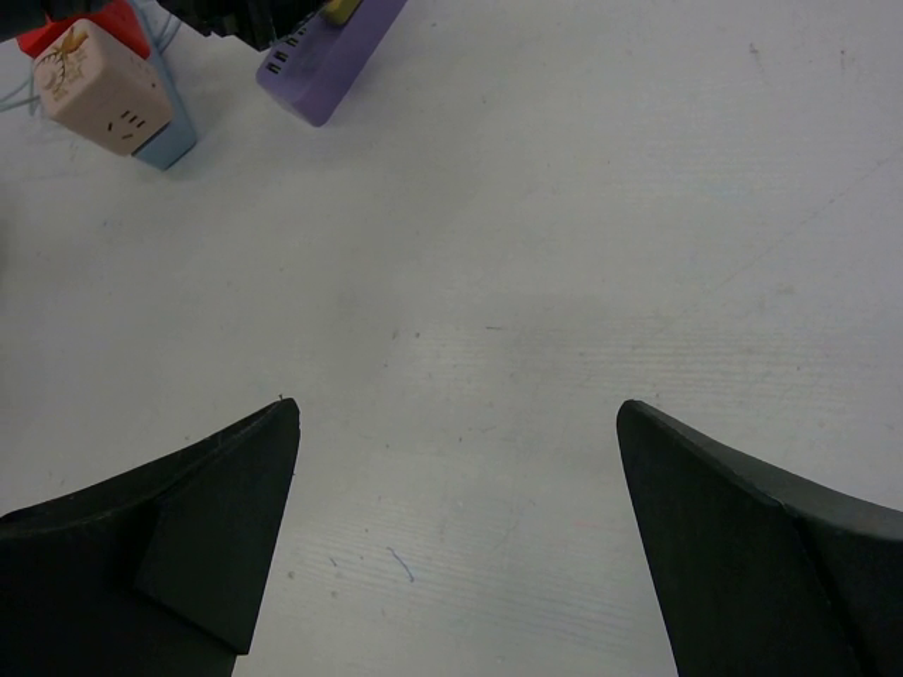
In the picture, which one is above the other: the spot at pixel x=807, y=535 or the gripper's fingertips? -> In the picture, the gripper's fingertips are above the spot at pixel x=807, y=535.
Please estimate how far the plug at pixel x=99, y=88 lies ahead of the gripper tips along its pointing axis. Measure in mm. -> 274 mm forward.
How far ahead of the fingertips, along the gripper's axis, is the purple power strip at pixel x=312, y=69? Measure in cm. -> 28.7 cm from the fingertips.
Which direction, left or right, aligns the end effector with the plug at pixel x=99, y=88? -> My answer: left.
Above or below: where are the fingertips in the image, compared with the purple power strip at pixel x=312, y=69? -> The fingertips appear below the purple power strip at pixel x=312, y=69 in the image.
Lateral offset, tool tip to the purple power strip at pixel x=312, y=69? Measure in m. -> That's 0.097 m to the left.
